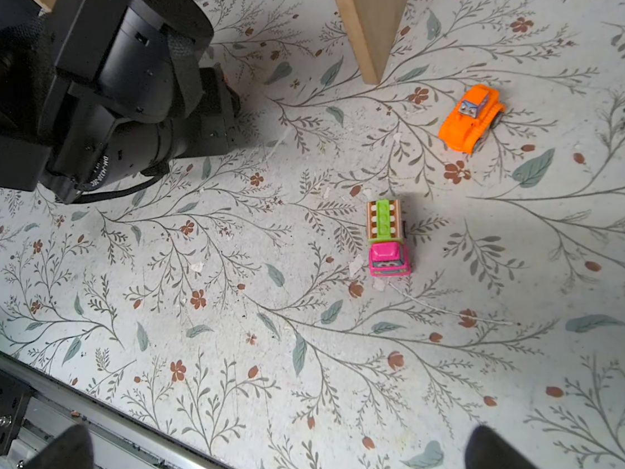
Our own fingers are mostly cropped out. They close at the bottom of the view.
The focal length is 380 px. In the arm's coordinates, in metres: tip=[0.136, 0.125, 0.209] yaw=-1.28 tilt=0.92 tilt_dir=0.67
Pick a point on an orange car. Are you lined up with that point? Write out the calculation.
Orange car: pixel (476, 115)
Spot straight below the gripper: (400, 405)
Offset right in the picture ≈ 0.080 m
Offset up in the picture ≈ 0.183 m
Picture right, in the arm's axes = (cos(yaw), sin(yaw)) = (cos(-1.28), sin(-1.28)) = (0.287, -0.958)
Picture up, in the arm's axes = (-sin(yaw), cos(yaw)) = (0.958, 0.287)
Move = offset right × picture right + offset up × picture up = 0.080 × (0.287, -0.958) + 0.183 × (0.958, 0.287) = (0.198, -0.024) m
Goal = tip + move = (0.136, 0.125) + (0.198, -0.024) = (0.334, 0.101) m
Distance to move = √(0.198² + (-0.024)²) = 0.199 m
Lined up (within 0.02 m)? 0.199 ≥ 0.02, so no
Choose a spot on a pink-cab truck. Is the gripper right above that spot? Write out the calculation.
Pink-cab truck: pixel (390, 261)
Spot straight below the gripper: (400, 405)
Offset right in the picture ≈ 0.007 m, ignoring height (the point only appears left of the landing spot because of the viewpoint)
Offset up in the picture ≈ 0.091 m
Picture right, in the arm's axes = (cos(yaw), sin(yaw)) = (cos(-1.28), sin(-1.28)) = (0.287, -0.958)
Picture up, in the arm's axes = (-sin(yaw), cos(yaw)) = (0.958, 0.287)
Move = offset right × picture right + offset up × picture up = 0.007 × (0.287, -0.958) + 0.091 × (0.958, 0.287) = (0.089, 0.019) m
Goal = tip + move = (0.136, 0.125) + (0.089, 0.019) = (0.225, 0.144) m
Distance to move = √(0.089² + 0.019²) = 0.091 m
Lined up (within 0.02 m)? 0.091 ≥ 0.02, so no
